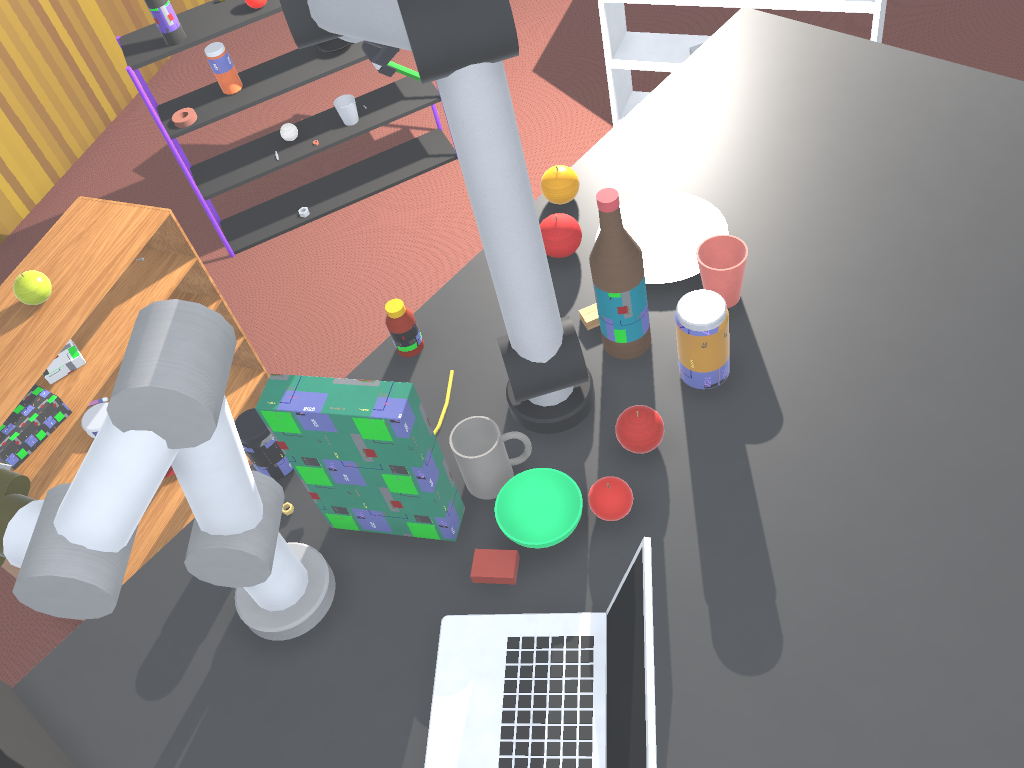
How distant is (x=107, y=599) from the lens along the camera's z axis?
3.383ft

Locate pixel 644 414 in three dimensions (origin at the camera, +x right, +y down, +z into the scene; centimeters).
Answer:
(18.6, 4.3, 137.6)

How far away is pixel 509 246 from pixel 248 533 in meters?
0.472

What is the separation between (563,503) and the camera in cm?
137.6

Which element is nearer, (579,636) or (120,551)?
(120,551)

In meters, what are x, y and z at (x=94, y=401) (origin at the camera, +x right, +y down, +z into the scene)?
(-0.997, 0.042, 2.345)

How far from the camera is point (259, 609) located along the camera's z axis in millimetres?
1327

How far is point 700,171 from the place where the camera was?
1.761m

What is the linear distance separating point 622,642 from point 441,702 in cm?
25.3

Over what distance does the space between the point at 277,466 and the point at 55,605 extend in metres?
0.463

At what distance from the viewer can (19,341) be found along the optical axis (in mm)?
2089

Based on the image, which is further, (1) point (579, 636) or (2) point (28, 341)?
(2) point (28, 341)

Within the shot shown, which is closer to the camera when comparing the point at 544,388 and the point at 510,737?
the point at 510,737

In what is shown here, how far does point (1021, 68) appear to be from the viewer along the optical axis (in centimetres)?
317.9

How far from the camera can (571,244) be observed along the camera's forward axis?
5.397 ft

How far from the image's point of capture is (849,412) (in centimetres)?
139.2

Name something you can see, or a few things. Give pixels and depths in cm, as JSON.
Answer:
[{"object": "bottle", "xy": [403, 329], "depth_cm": 155.8}, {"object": "jar", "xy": [261, 446], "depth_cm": 142.9}]

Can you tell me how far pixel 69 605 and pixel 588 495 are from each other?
0.656 meters
